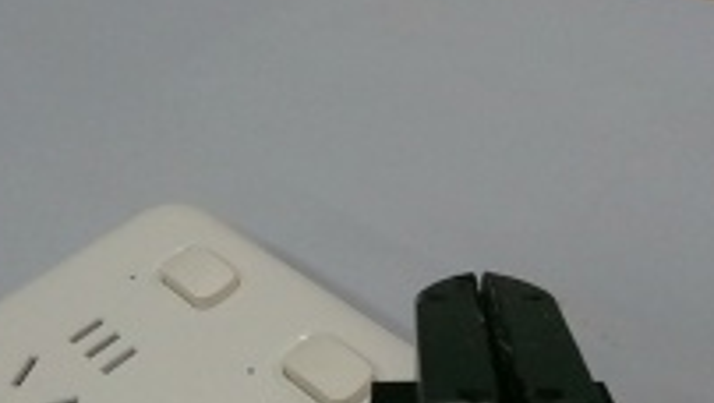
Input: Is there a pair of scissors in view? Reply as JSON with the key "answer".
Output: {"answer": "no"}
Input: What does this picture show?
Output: A black two-fingered gripper is next to a white device with raised buttons and narrow slots, on a plain grey surface.
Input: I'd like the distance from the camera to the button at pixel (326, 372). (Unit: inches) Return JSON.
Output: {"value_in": 5.6}
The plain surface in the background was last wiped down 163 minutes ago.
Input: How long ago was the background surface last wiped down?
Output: 163 minutes ago
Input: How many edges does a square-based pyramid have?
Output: A square-based pyramid has eight edges.
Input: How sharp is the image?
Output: Soft and slightly blurry
